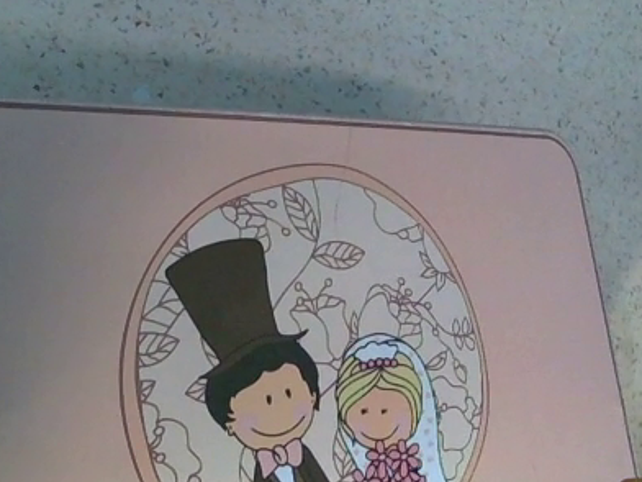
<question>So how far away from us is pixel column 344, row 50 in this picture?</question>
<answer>roughly 31.8 centimeters</answer>
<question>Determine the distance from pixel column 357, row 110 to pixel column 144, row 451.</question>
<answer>roughly 21.1 centimeters</answer>
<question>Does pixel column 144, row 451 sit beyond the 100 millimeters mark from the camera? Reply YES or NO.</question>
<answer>YES</answer>
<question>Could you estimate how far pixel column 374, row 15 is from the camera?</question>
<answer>roughly 33.3 centimeters</answer>
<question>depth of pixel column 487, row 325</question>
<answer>roughly 21.0 centimeters</answer>
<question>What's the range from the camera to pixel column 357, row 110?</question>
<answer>roughly 31.4 centimeters</answer>
